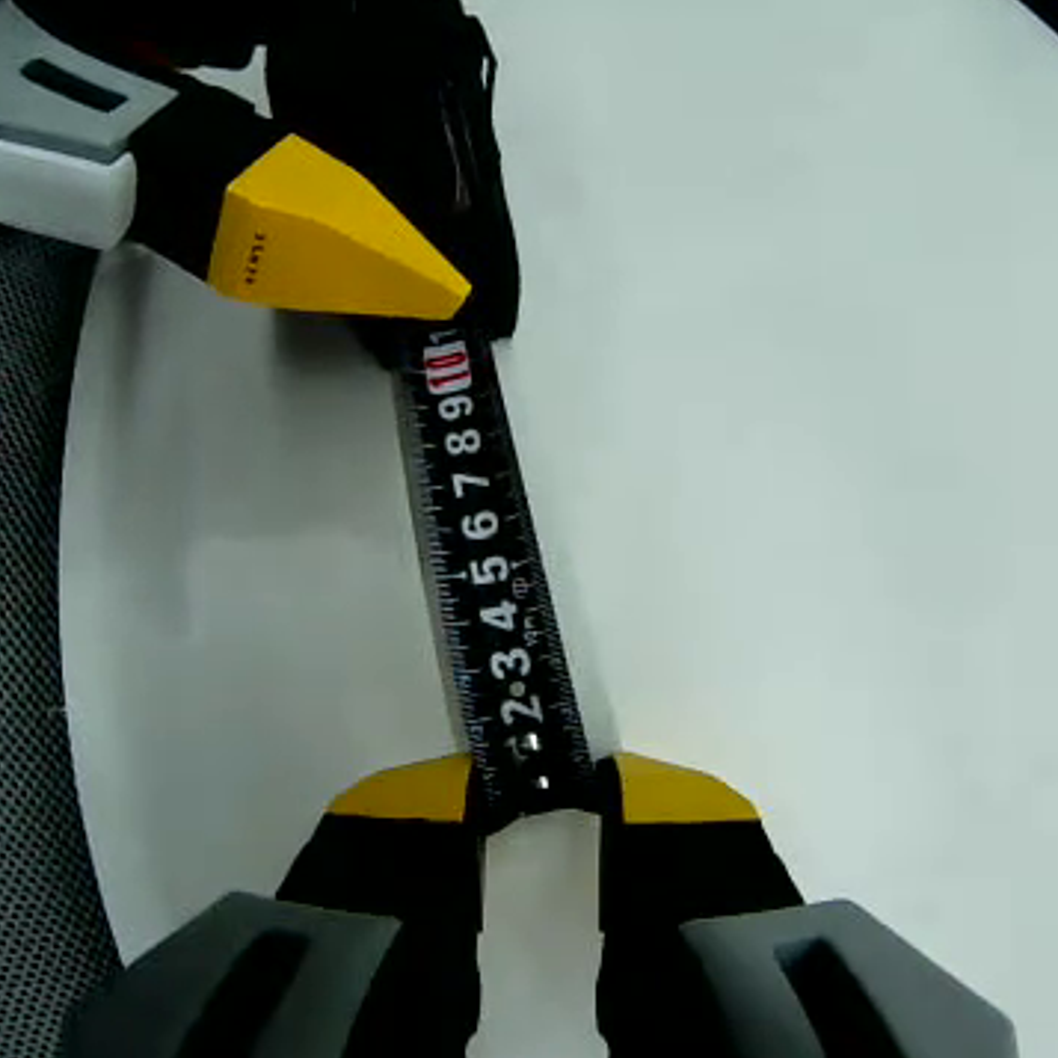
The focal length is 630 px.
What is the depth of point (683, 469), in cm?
15.3
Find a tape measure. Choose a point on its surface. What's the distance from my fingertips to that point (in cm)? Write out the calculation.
Where the fingertips would meet: at (562, 730), depth ≈ 12.5 cm
Tape measure: at (487, 582), depth ≈ 11.8 cm
Forward = object depth - fingertip depth = 11.8 - 12.5 = -0.7 cm
Right of the fingertips ≈ -1.5 cm
Down from the fingertips ≈ -3.5 cm
Straight-line distance = √(forward² + right² + down²) = √((-0.7)² + (-1.5)² + (-3.5)²) = 3.9 cm
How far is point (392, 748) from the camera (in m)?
0.132
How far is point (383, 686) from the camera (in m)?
0.138
